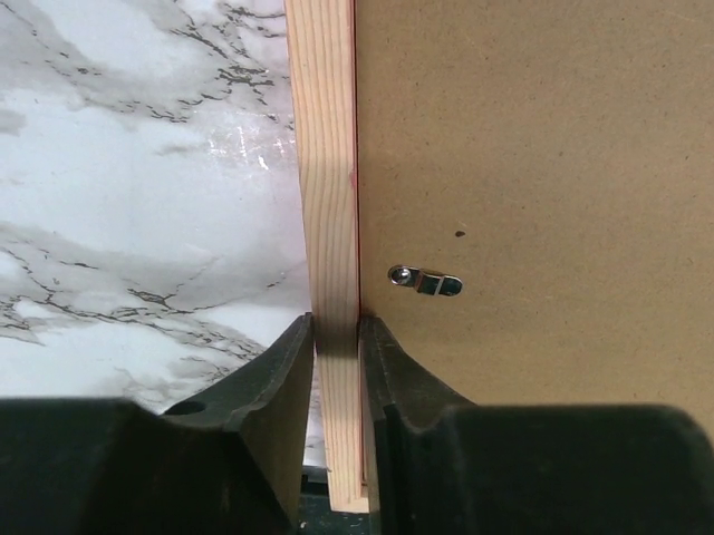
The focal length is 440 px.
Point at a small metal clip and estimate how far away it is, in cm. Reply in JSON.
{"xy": [430, 283], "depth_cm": 15.1}
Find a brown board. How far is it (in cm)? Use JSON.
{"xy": [541, 128], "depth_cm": 12.2}
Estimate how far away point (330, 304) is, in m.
0.146
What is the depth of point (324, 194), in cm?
12.7
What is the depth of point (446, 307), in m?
0.156
